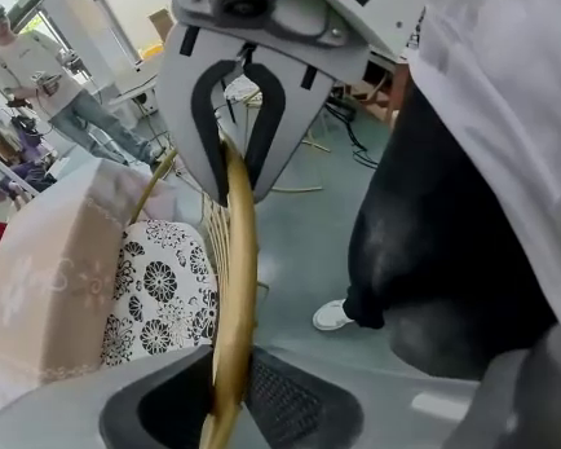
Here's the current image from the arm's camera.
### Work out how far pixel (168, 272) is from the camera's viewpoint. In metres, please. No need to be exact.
0.36 metres

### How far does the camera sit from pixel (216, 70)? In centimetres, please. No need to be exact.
9 centimetres

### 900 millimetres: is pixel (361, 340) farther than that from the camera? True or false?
false

